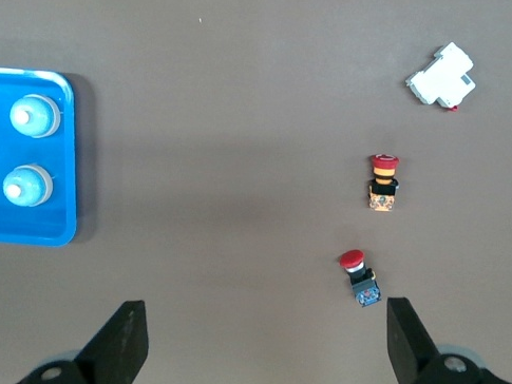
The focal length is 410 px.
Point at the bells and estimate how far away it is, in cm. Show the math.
Location: (27, 185)
Endpoints: (27, 165), (27, 206)
Span in the image = 206 - 165 = 41 px
Real span ~ 6.1 cm
Depth = focal length * real span / span in the image = 410 * 6.1 / 41 = 61.0 cm
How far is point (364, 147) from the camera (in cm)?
59.7
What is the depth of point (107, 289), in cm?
66.0
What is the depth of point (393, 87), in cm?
58.0
